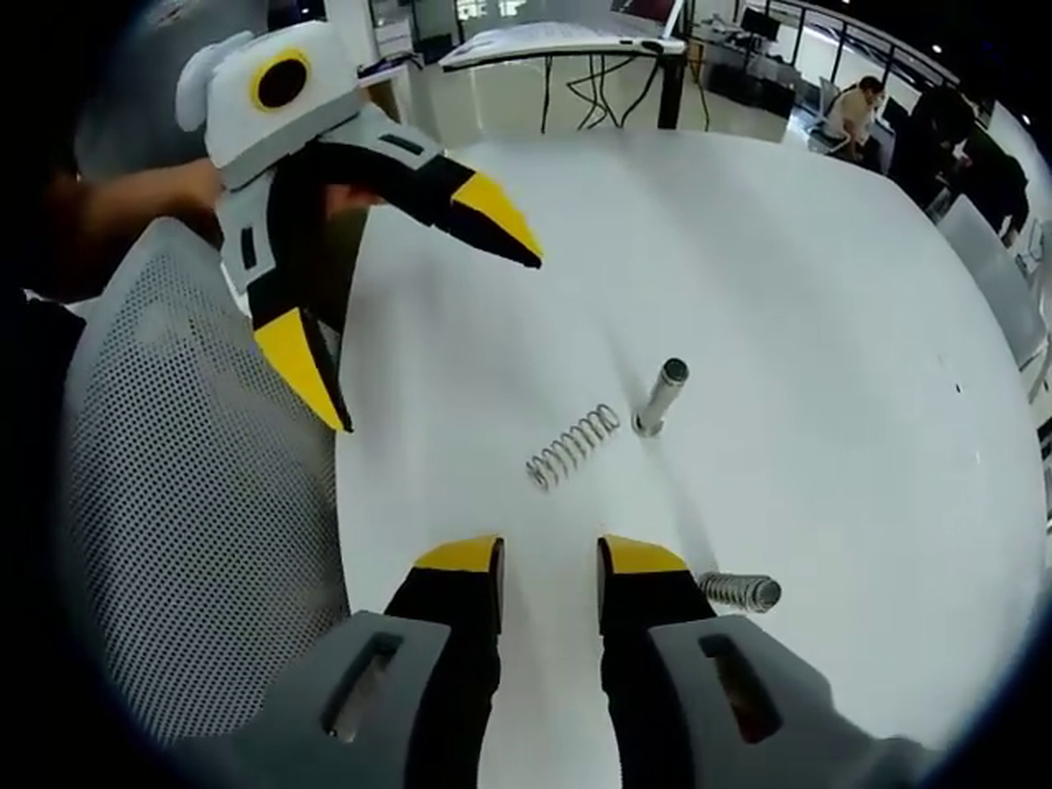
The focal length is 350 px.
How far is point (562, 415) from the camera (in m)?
0.192
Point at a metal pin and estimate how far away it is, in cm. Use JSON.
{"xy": [674, 373], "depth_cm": 13.4}
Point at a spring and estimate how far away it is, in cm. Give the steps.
Pixel: (549, 467)
Edges: (533, 479), (616, 414)
Size in the image = sqrt((616 - 533)**2 + (479 - 414)**2) = 105 px
True size ~ 5.7 cm
Depth = focal length * true size / size in the image = 350 * 5.7 / 105 = 19.0 cm
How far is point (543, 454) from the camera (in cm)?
18.2
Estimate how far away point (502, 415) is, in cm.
19.4
